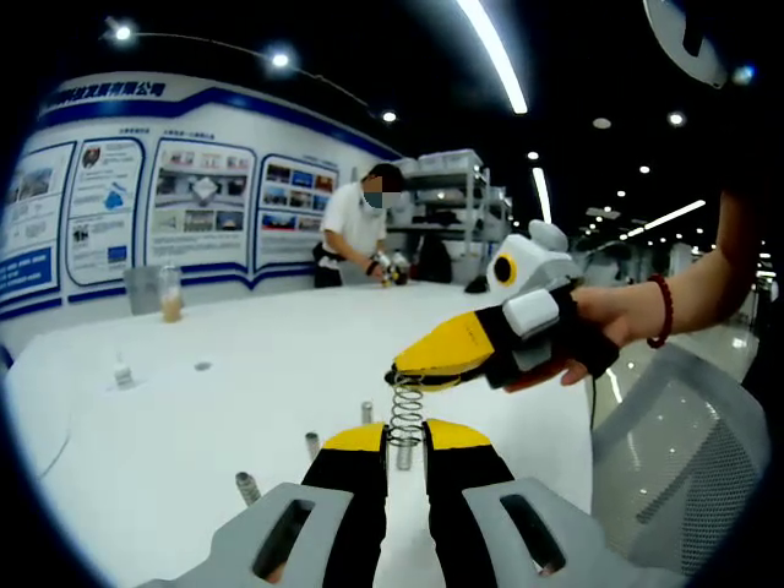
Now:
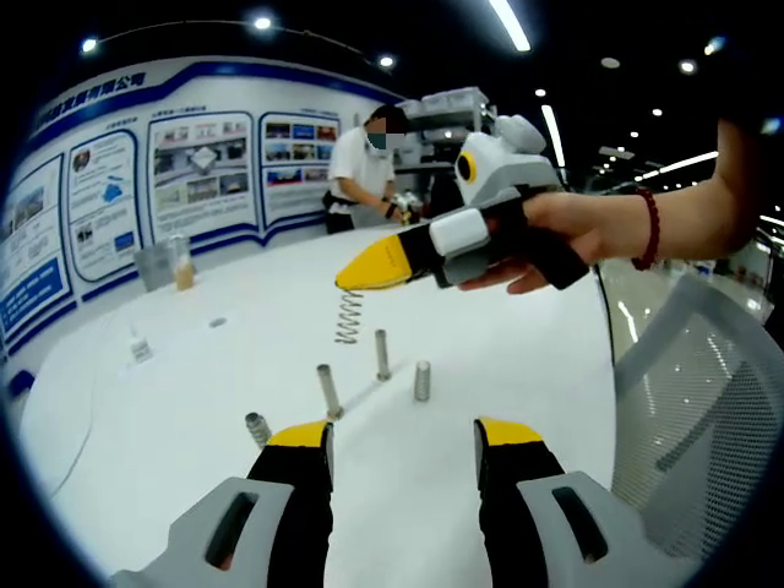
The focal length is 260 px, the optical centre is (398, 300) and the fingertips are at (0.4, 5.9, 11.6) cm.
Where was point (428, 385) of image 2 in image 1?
[410, 458]
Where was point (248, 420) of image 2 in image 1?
[238, 478]
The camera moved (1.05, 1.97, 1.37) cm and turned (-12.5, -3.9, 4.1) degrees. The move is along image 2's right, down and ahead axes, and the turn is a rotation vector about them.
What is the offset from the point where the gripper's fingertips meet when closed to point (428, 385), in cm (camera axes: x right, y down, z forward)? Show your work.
Same point in image 1: (410, 458)
Lens distortion: too large to triangulate
Depth ≈ 25.5 cm
Right of the camera ≈ 3.0 cm
Down from the camera ≈ 8.7 cm
Offset = (right, down, depth) − fingertips = (3.0, 8.7, 25.5) − (0.4, 5.9, 11.6) = (2.6, 2.8, 13.9) cm
If I closed now, would that point be between the fingertips? no
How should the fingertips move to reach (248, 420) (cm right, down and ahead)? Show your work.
Same point in image 1: (238, 478)
Lens distortion: too large to triangulate
Depth ≈ 14.6 cm
Right of the camera ≈ -10.6 cm
Down from the camera ≈ 8.4 cm
Offset = (right, down, depth) − fingertips = (-10.6, 8.4, 14.6) − (0.4, 5.9, 11.6) = (-11.0, 2.5, 3.0) cm
If I closed now, would that point be between the fingertips? no
